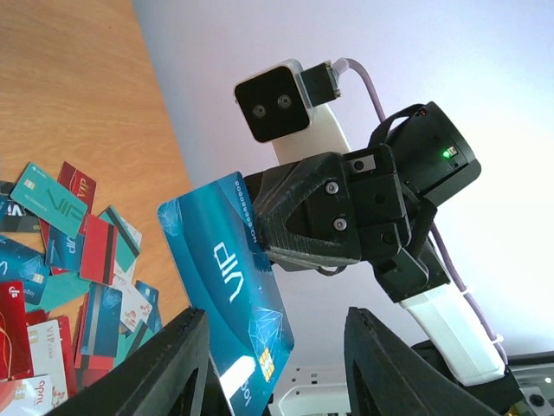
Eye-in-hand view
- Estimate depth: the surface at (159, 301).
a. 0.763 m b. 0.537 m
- b. 0.537 m
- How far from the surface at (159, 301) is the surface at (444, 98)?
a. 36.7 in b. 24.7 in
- b. 24.7 in
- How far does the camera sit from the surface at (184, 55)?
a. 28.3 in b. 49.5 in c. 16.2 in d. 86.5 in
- a. 28.3 in
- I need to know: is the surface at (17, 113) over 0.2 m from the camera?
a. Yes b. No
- a. Yes
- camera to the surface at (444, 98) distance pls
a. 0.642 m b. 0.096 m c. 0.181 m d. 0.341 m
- a. 0.642 m
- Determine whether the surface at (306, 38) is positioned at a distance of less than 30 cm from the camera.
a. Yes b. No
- b. No
